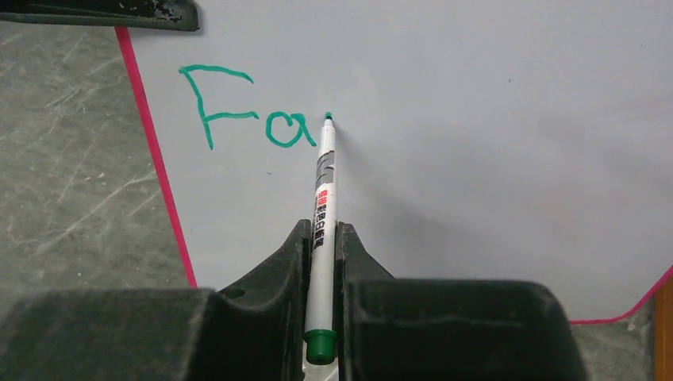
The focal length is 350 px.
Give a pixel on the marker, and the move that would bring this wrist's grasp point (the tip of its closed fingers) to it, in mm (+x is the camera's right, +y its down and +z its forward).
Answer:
(324, 182), offset (-3, -21, 4)

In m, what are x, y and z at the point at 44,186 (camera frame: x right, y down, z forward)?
(-0.312, -0.003, 0.355)

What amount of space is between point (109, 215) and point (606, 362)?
55.0 cm

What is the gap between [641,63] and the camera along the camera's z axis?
0.193 meters

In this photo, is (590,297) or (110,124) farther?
(110,124)

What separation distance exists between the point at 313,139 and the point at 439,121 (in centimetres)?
7.6

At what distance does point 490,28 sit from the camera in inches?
6.96

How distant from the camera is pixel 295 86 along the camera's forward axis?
188mm

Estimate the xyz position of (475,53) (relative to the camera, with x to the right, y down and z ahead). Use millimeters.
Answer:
(71, -73, 184)

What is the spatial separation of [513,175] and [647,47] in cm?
9.7

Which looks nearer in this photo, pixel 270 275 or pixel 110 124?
pixel 270 275

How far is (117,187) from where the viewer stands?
1.191 ft

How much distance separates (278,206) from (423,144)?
0.341 feet

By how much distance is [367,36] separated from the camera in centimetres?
17.5

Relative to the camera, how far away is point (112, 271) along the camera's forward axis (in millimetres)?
339

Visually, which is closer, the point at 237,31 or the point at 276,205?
the point at 237,31

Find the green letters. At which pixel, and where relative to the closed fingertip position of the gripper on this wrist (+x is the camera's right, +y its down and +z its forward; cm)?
(238,116), offset (-5.4, -6.0, 4.7)

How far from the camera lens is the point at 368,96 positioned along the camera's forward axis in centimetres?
19.4

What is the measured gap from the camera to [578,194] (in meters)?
0.247
